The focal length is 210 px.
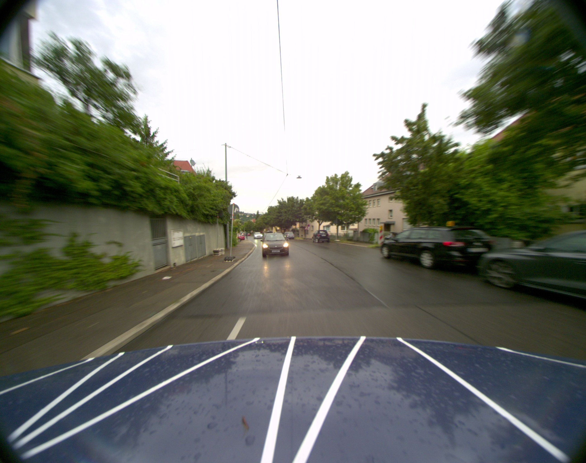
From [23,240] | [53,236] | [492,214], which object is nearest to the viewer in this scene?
[23,240]

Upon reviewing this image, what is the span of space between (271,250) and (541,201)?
15.0 metres

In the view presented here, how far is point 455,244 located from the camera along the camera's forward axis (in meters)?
6.38

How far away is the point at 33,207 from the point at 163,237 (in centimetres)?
446

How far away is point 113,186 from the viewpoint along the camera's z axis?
5.20m

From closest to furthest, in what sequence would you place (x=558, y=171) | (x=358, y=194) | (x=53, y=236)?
(x=53, y=236)
(x=558, y=171)
(x=358, y=194)

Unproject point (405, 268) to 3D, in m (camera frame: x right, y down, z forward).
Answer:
(4.51, 1.38, 8.31)

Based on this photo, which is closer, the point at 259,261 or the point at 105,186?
the point at 105,186

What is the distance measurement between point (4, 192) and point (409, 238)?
10642 mm

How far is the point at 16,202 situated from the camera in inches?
136

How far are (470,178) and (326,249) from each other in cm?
955

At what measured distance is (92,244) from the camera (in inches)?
201

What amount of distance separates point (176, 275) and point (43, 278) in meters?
3.80

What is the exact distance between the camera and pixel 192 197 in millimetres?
9708

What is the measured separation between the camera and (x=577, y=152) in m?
6.50

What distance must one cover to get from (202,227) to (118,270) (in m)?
6.43

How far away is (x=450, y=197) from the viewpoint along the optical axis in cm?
1336

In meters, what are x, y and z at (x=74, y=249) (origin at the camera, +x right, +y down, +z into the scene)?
(-4.96, 0.35, 4.63)

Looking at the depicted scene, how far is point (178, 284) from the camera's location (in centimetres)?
642

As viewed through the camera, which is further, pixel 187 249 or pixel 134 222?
pixel 187 249

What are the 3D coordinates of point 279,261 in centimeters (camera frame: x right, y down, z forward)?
(-77, 148, 1082)

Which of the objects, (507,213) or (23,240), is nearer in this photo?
(23,240)

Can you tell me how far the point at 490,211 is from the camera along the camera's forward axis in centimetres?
1146
